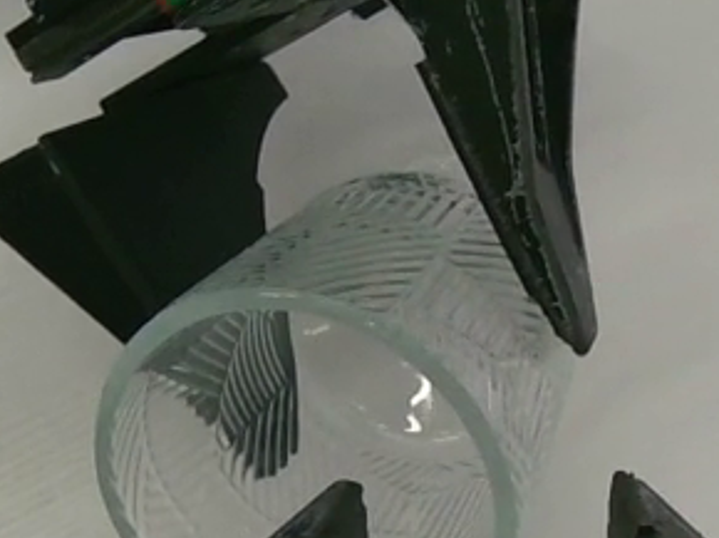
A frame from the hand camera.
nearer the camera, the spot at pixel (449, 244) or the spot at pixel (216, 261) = spot at pixel (449, 244)
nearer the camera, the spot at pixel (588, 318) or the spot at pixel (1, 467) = spot at pixel (588, 318)
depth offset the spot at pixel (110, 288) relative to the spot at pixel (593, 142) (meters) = -0.204
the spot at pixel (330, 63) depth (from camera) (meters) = 0.385
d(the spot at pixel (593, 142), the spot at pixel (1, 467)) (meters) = 0.254
